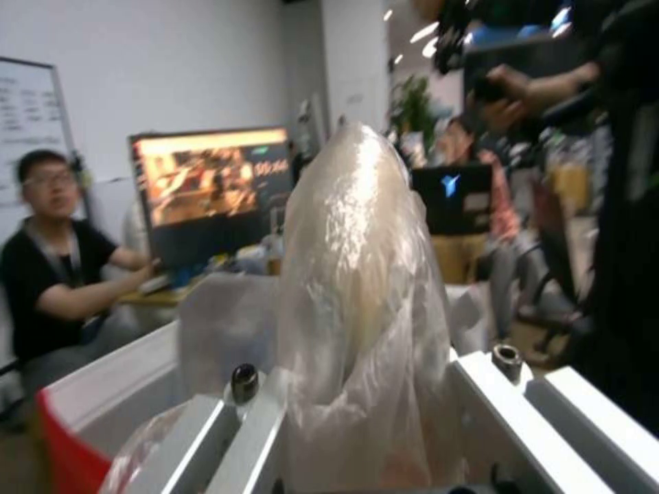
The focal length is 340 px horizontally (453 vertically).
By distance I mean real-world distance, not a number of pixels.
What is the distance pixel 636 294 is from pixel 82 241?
1.925 m

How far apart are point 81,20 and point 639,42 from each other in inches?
124.99

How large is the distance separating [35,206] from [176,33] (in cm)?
241.9

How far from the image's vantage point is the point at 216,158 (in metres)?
1.274

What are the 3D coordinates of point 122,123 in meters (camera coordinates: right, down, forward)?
(-1.685, -0.780, 2.713)

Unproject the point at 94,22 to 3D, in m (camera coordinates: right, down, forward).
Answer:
(-1.790, -1.308, 2.527)

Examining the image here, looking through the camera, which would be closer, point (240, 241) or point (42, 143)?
point (240, 241)

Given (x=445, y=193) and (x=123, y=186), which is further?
(x=123, y=186)

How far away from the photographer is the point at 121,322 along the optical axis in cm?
160.6

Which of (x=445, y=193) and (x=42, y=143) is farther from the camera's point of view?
(x=42, y=143)

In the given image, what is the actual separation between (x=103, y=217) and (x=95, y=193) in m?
0.146

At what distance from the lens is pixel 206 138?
1.256 metres

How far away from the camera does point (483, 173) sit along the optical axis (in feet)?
4.785

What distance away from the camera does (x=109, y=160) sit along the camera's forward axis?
2602 mm

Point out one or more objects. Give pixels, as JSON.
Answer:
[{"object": "clear bag", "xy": [357, 274]}]

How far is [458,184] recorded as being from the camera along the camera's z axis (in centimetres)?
148.3

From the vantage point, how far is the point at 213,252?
1268mm

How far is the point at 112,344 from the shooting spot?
153.2 cm
